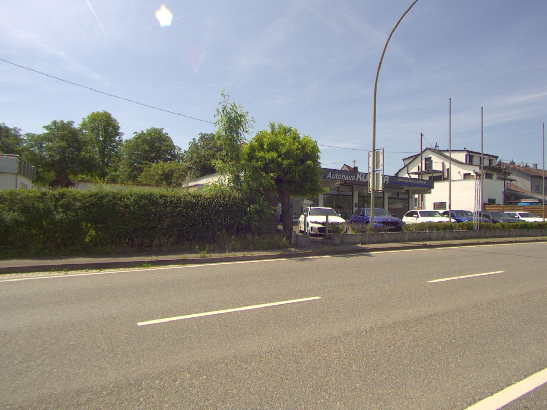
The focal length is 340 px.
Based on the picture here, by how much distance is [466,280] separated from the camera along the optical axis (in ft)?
23.8

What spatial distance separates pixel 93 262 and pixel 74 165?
37602 millimetres

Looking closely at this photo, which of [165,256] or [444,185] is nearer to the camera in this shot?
[165,256]

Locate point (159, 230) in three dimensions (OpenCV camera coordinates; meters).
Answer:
(-3.61, 0.76, 10.51)

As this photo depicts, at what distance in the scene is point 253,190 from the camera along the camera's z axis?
1249 cm

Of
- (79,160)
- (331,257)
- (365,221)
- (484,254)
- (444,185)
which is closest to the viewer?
(331,257)

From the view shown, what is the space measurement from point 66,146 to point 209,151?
16568mm

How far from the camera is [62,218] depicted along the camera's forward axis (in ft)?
29.0

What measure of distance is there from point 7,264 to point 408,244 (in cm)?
1283

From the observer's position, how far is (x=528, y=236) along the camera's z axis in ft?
61.1

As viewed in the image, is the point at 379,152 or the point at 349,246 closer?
the point at 349,246

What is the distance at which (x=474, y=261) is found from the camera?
9.85m

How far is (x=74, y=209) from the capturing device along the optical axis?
8996 mm

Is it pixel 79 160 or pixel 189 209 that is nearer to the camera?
pixel 189 209

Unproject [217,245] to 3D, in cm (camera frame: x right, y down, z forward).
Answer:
(-181, 125, 1076)

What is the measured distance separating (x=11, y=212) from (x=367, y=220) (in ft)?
41.9

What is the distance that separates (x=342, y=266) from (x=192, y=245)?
4.64 meters

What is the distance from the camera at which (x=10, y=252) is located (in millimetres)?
8346

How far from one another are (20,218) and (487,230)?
69.7ft

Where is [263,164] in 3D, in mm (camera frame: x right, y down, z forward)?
(-402, -1424, 12439)

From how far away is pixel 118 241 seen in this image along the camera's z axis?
31.9 feet

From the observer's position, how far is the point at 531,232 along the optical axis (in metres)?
21.5

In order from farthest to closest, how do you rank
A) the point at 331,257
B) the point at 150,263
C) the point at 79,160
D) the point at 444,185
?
the point at 444,185
the point at 79,160
the point at 331,257
the point at 150,263
